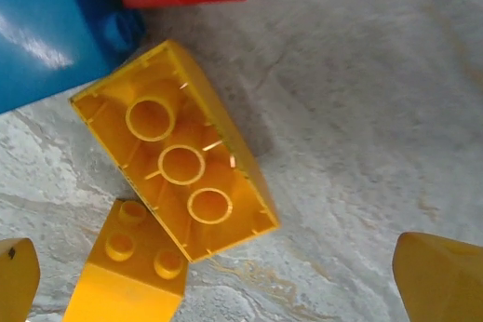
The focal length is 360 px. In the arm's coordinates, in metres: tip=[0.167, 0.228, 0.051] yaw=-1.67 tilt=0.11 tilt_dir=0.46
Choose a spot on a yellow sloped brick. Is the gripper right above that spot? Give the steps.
Yellow sloped brick: pixel (128, 274)
Going straight down, the gripper lands at: (219, 213)
Error right in the picture ~ -0.027 m
Error up in the picture ~ -0.015 m
Picture right, in the arm's axes = (cos(yaw), sin(yaw)) = (cos(-1.67), sin(-1.67)) = (-0.099, -0.995)
Picture up, in the arm's axes = (-sin(yaw), cos(yaw)) = (0.995, -0.099)
Move = error right * picture right + error up * picture up = -0.027 * (-0.099, -0.995) + (-0.015) * (0.995, -0.099) = (-0.012, 0.028) m
Target = tip + move = (0.167, 0.228) + (-0.012, 0.028) = (0.155, 0.256) m
Length of the move = sqrt((-0.012)**2 + 0.028**2) = 0.030 m
Lined up (within 0.02 m)? 0.030 >= 0.02, so no
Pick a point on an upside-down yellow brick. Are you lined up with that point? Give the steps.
Upside-down yellow brick: pixel (179, 153)
Going straight down, the gripper lands at: (219, 213)
Error right in the picture ~ -0.011 m
Error up in the picture ~ 0.019 m
Picture right, in the arm's axes = (cos(yaw), sin(yaw)) = (cos(-1.67), sin(-1.67)) = (-0.099, -0.995)
Picture up, in the arm's axes = (-sin(yaw), cos(yaw)) = (0.995, -0.099)
Move = error right * picture right + error up * picture up = -0.011 * (-0.099, -0.995) + 0.019 * (0.995, -0.099) = (0.020, 0.009) m
Target = tip + move = (0.167, 0.228) + (0.020, 0.009) = (0.187, 0.237) m
Length of the move = sqrt(0.020**2 + 0.009**2) = 0.022 m
Lined up (within 0.02 m)? 0.022 >= 0.02, so no
